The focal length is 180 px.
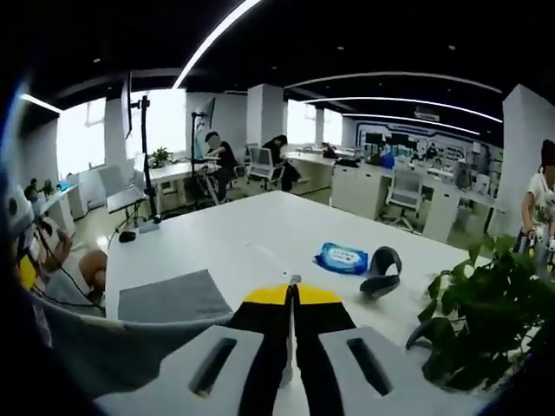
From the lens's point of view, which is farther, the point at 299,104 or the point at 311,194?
the point at 299,104

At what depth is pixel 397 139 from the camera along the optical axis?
15.581ft

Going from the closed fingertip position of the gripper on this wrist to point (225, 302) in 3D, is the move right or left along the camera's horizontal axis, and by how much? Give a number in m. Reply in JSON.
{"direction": "left", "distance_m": 0.173}

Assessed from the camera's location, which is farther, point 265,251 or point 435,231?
point 435,231

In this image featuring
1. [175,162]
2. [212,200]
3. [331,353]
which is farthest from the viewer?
[175,162]

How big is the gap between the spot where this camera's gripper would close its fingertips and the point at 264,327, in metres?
0.07

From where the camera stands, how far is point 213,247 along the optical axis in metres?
0.66

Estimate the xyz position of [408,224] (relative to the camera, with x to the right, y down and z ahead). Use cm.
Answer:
(182.6, 32.9, 230.3)

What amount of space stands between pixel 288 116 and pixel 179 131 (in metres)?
3.27

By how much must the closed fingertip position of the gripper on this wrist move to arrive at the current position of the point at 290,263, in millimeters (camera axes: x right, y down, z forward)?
(-2, 149, 465)

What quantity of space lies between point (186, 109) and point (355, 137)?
5406mm

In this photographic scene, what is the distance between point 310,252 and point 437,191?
223.3cm

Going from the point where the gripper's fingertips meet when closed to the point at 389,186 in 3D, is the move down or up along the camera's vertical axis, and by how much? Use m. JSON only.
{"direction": "up", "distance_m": 0.292}

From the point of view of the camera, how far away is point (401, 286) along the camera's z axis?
1.476 ft

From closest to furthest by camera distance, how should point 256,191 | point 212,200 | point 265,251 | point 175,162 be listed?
point 265,251 < point 212,200 < point 175,162 < point 256,191

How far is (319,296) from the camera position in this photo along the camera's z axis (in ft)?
0.31

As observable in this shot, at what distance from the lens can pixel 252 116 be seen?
14.371ft

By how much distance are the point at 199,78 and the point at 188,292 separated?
187.71 inches

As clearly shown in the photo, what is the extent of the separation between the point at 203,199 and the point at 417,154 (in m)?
5.87

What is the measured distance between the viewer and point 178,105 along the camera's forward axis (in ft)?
11.65

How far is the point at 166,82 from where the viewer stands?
2980mm

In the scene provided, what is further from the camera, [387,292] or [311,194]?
[311,194]

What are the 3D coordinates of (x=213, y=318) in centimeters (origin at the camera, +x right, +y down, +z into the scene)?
(-18.0, 28.6, 35.6)

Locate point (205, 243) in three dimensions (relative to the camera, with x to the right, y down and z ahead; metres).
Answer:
(-0.326, 0.168, 0.672)

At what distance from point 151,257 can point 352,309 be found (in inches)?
27.80

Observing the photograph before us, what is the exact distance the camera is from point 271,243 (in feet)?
2.32

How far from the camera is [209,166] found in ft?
7.70
